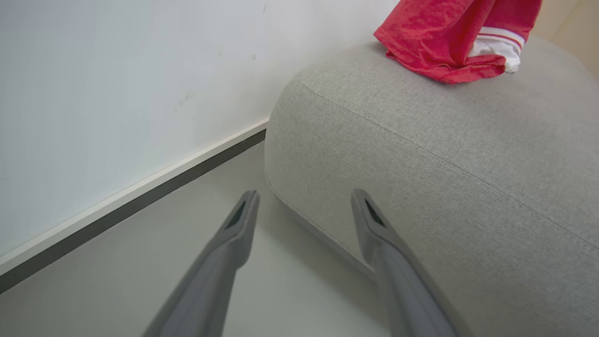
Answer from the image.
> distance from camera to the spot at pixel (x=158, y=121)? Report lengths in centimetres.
The camera is 44.1 centimetres from the spot at pixel (x=158, y=121).
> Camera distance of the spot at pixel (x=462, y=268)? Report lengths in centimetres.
That's 26.5 centimetres.
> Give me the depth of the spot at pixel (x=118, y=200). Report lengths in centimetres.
Looks like 45.1 centimetres.
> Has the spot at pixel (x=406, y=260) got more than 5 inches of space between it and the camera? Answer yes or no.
No
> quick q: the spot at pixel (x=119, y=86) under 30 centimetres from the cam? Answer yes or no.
No
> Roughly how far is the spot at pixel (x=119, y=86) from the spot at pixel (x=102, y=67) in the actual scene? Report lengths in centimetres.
Looks like 3.5 centimetres.
